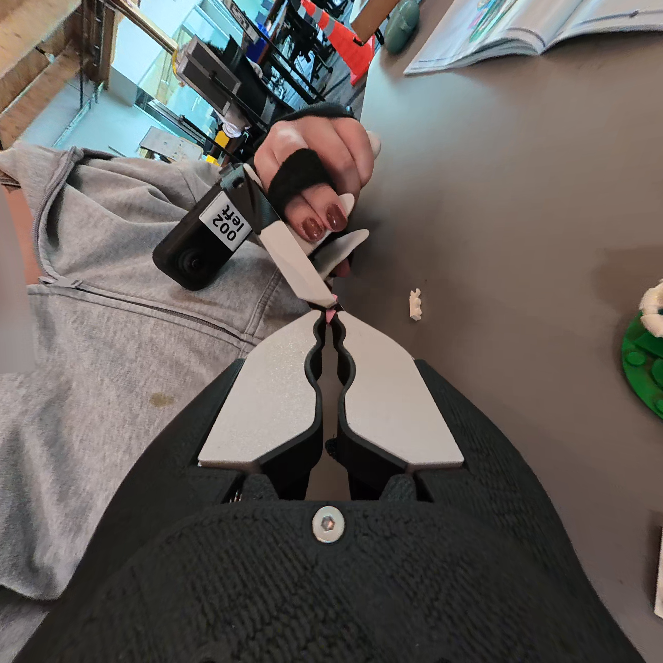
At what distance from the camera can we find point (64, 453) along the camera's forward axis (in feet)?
0.57

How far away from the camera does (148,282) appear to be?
0.23 meters

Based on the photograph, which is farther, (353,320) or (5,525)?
(5,525)

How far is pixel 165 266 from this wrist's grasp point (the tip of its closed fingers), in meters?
0.15

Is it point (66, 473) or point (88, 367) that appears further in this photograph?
point (88, 367)

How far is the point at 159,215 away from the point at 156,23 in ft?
22.18

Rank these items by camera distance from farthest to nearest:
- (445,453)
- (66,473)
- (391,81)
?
(391,81)
(66,473)
(445,453)

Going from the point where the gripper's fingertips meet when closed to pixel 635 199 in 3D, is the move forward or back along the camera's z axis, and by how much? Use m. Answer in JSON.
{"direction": "back", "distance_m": 0.020}

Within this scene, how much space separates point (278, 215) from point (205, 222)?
0.10m

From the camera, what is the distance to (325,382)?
241 mm

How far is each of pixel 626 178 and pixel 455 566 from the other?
0.596ft

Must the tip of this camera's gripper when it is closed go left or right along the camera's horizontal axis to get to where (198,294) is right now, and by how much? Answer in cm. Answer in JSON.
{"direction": "left", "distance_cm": 11.6}

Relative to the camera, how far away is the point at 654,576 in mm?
86

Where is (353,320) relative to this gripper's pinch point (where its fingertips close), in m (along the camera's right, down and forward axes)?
(0.010, 0.004, -0.028)

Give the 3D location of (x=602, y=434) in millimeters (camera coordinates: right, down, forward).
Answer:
(103, 39, 106)

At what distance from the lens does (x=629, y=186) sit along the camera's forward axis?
12.8 cm

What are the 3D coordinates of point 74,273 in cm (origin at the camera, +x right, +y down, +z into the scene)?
(-20.7, -4.7, 22.5)

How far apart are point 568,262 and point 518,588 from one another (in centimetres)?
14.6

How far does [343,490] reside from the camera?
18.5 centimetres

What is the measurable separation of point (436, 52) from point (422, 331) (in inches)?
12.65

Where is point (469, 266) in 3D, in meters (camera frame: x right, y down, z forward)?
(0.087, -0.041, 0.176)

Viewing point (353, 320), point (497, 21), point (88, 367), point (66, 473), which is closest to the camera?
point (353, 320)

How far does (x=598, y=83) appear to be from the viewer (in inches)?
6.13

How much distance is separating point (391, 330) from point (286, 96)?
4995mm

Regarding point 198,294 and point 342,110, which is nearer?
point 342,110

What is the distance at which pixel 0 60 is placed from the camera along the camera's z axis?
3.15 meters

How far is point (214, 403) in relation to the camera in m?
0.08
